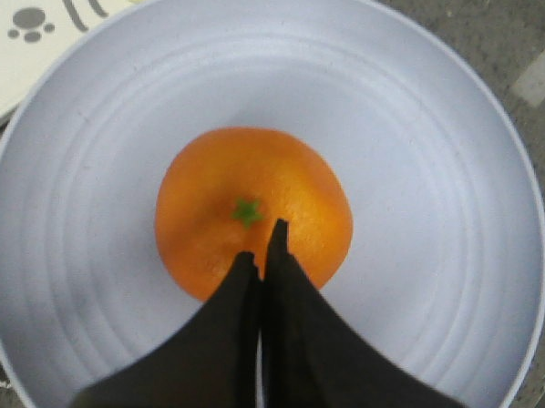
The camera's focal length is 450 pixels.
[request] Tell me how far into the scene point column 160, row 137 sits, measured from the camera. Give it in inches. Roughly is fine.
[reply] 8 inches.
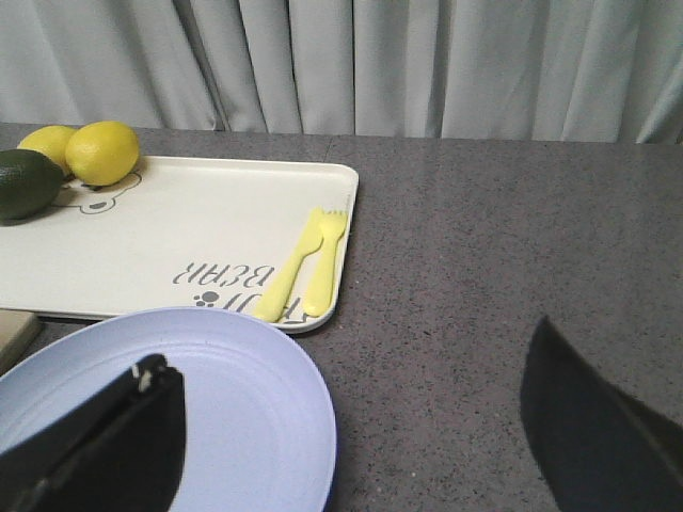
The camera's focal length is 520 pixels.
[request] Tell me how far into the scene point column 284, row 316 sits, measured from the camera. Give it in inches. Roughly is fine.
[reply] 16 inches.
